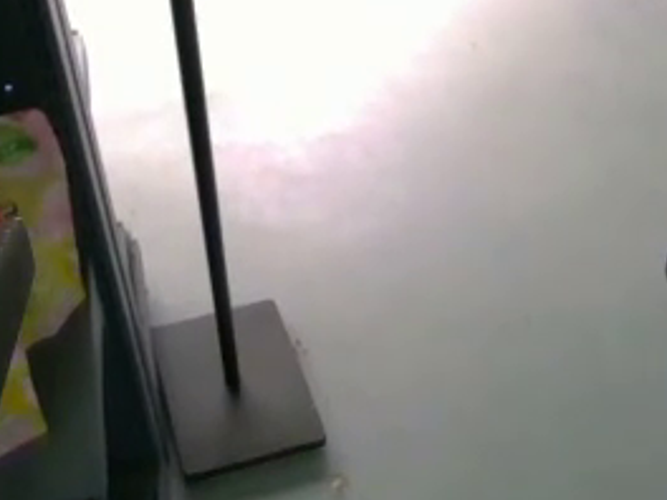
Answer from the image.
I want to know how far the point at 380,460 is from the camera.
130.9 centimeters.
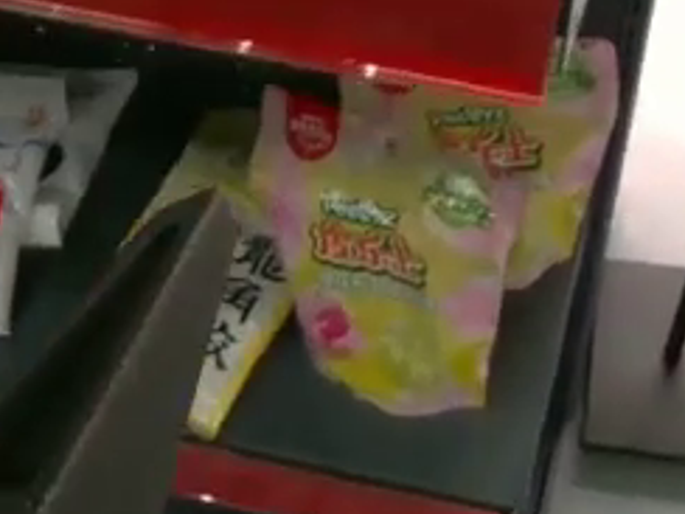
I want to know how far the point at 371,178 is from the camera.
53.4 centimeters.
